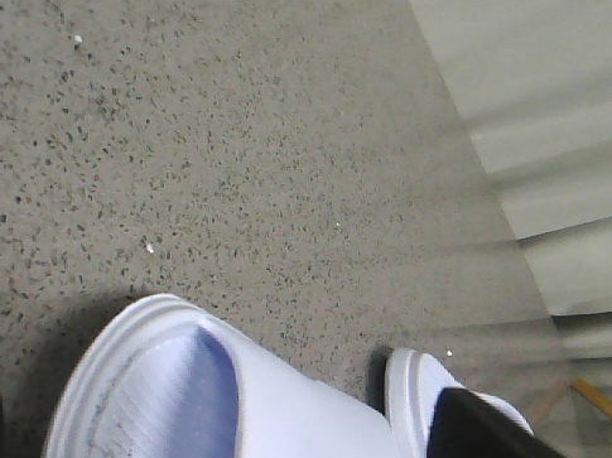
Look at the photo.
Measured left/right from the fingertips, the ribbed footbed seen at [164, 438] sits 0.016 m left.
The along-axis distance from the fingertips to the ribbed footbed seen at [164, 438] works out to 0.060 m.
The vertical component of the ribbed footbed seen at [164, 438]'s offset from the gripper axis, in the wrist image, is 0.048 m down.
